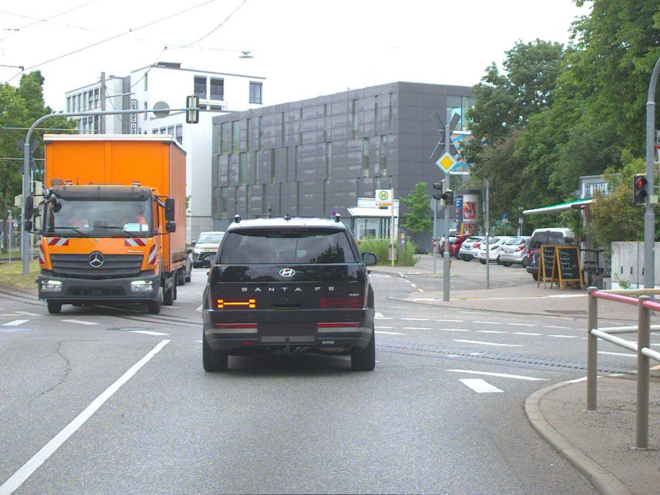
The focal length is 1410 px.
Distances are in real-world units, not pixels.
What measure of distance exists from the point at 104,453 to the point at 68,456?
0.27 meters

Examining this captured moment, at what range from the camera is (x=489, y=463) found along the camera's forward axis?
9.03m

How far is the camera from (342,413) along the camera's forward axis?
1174cm

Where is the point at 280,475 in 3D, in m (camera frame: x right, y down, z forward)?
(-0.31, 1.41, 8.76)

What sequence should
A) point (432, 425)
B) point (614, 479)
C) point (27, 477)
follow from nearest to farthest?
point (614, 479) → point (27, 477) → point (432, 425)

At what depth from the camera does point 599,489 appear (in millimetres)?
7934

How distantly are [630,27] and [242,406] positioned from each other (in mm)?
32838

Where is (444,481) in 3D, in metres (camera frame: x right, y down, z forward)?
(0.67, 1.37, 8.34)

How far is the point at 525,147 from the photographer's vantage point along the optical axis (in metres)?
78.0

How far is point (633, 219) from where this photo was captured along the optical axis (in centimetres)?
3650

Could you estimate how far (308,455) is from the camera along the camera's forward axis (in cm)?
944

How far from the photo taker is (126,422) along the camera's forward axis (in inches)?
453

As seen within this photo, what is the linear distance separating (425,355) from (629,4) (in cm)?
2861

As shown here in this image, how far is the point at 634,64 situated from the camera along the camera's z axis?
42.6 meters

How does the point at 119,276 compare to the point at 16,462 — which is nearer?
the point at 16,462

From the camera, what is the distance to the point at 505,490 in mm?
8097

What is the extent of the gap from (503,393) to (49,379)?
514 centimetres

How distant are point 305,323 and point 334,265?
2.11 ft

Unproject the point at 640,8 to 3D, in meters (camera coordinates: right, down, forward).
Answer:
(9.11, -6.97, 41.54)

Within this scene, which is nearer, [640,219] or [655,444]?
[655,444]

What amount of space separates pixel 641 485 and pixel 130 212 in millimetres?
22105

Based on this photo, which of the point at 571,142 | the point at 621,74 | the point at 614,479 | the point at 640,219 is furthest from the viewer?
the point at 571,142

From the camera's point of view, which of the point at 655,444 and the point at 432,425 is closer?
the point at 655,444
